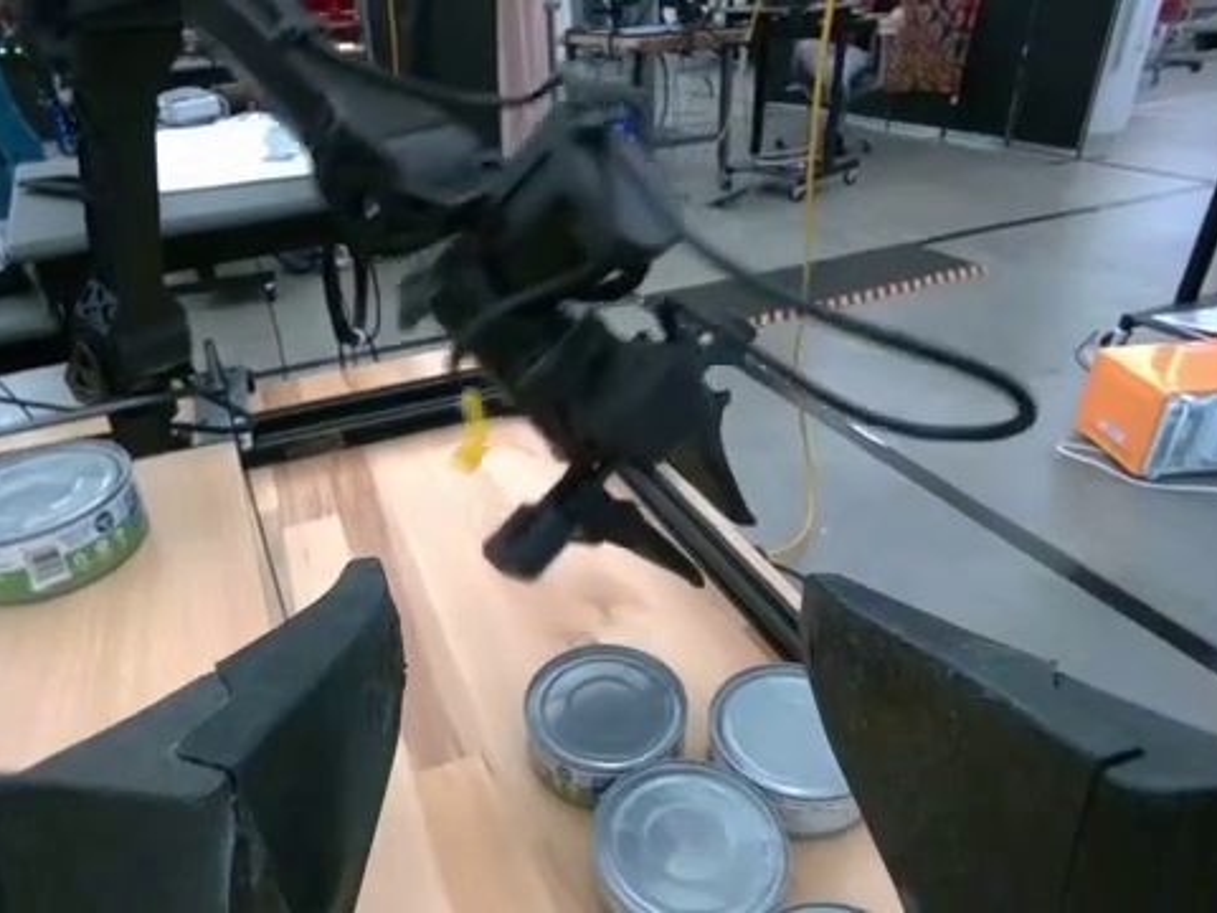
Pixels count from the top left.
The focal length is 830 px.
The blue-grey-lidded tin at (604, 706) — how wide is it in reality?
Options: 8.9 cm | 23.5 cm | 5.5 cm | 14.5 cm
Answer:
8.9 cm
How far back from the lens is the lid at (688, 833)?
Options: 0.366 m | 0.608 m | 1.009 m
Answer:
0.366 m
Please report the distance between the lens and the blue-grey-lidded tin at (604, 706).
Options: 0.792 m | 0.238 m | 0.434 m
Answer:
0.434 m
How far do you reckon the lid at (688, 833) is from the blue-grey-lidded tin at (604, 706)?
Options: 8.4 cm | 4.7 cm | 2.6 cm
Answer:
8.4 cm
